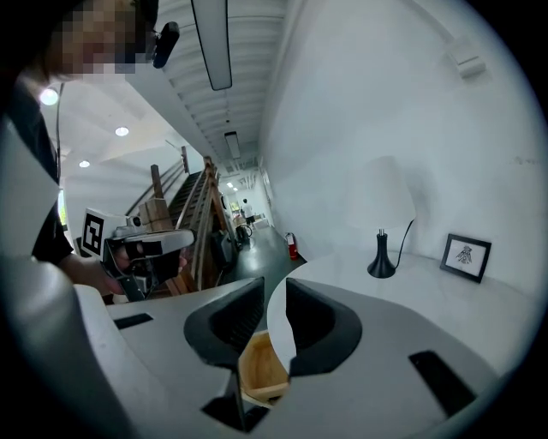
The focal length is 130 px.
Q1. how far away is the spot at pixel (x=263, y=110) from the camera in this shot
A1. around 6.1 ft

Q2. How far does the camera sit from the spot at pixel (x=298, y=140)?
A2. around 3.6 ft

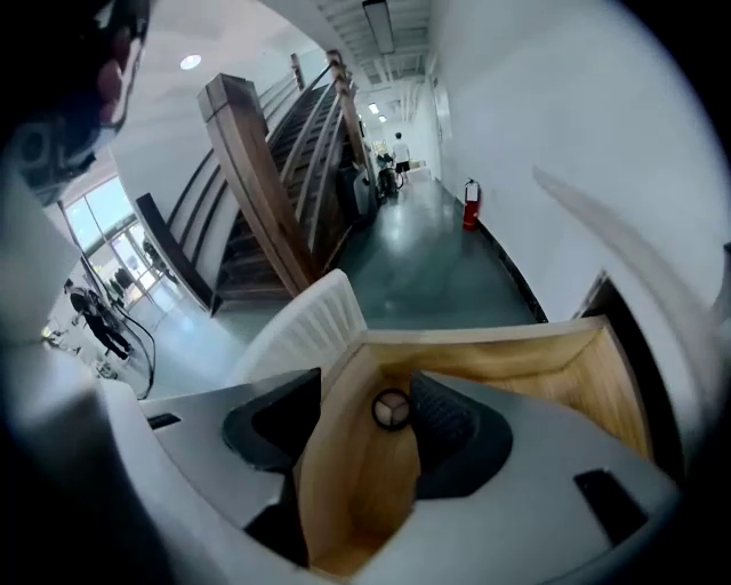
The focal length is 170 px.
Q3. how far away is the spot at pixel (x=488, y=311) from the camera in this shot
A3. around 2.8 ft

Q4. How far does the camera sit from the spot at pixel (x=479, y=241)?
A4. around 4.3 ft

